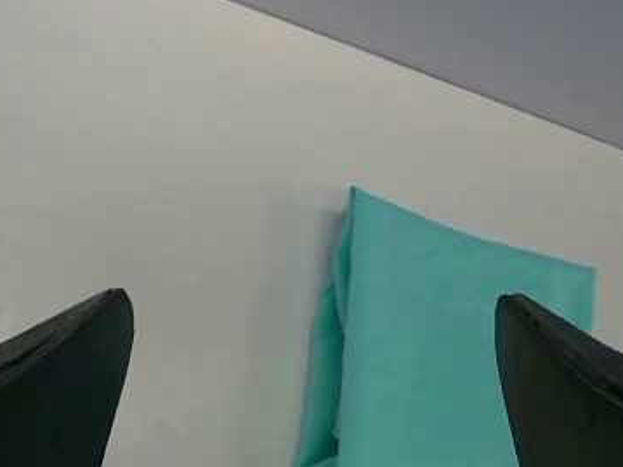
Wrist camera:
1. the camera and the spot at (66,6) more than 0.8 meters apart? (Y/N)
N
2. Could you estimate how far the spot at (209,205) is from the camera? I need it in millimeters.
424 millimeters
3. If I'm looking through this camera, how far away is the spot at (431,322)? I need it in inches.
16.3 inches
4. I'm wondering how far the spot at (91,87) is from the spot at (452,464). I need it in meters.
0.304 meters
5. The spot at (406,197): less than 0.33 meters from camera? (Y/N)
N
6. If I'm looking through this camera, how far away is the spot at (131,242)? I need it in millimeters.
394 millimeters
